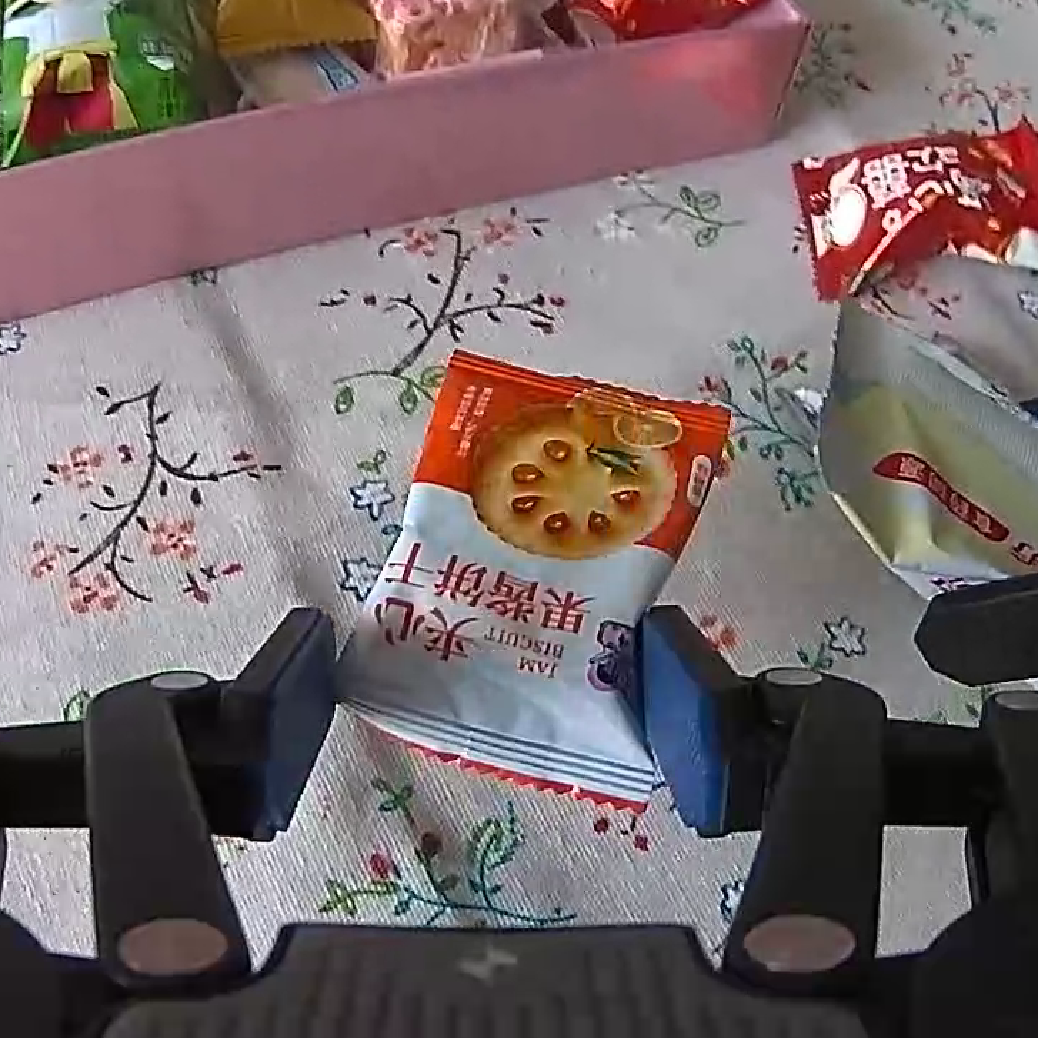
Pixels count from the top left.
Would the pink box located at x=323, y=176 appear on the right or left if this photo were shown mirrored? right
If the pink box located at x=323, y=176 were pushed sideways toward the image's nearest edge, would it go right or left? left
